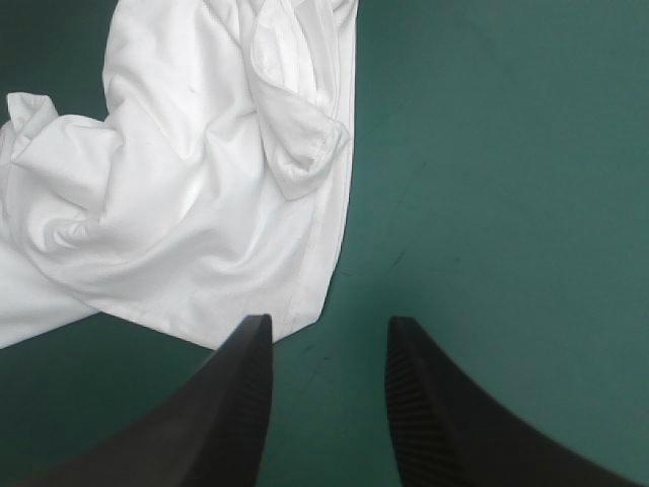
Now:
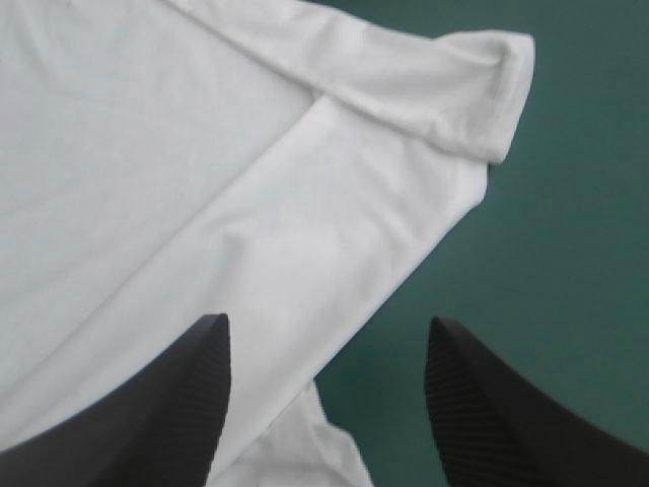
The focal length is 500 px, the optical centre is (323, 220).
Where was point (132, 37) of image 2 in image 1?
out of view
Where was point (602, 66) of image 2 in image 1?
out of view
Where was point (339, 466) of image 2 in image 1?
hidden
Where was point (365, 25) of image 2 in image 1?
out of view
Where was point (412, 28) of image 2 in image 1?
out of view
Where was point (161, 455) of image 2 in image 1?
on the gripper
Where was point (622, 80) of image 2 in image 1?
out of view
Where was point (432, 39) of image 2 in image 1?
out of view
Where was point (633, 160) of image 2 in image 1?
out of view
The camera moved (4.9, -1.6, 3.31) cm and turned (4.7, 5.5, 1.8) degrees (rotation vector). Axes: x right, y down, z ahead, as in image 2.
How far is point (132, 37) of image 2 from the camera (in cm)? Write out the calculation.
Match in image 1: out of view, so can't triangulate
Depth by eye ≈ 34.2 cm
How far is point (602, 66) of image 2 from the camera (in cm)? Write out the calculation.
Match in image 1: out of view, so can't triangulate
Depth by eye ≈ 32.5 cm
